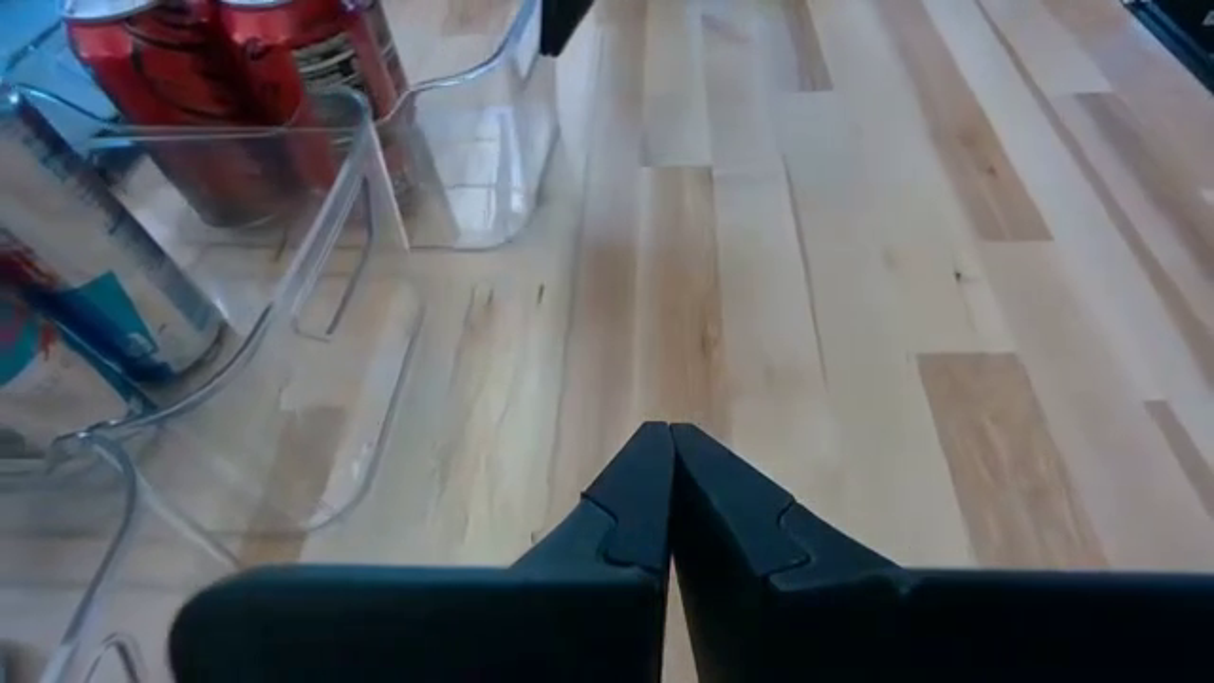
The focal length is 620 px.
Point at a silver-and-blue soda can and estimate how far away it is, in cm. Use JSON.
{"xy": [65, 391], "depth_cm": 24.5}
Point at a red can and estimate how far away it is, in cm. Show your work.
Position in the image: (313, 44)
Opposite edges: (241, 60), (399, 60)
Apparent span = 399 − 241 = 158 px
Physical span ≈ 7.9 cm
Distance from the camera = focal length × physical span ÷ apparent span = 620 × 7.9 ÷ 158 = 31.0 cm
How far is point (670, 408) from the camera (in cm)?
27.8
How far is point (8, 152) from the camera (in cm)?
21.7
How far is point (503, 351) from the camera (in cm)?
30.4
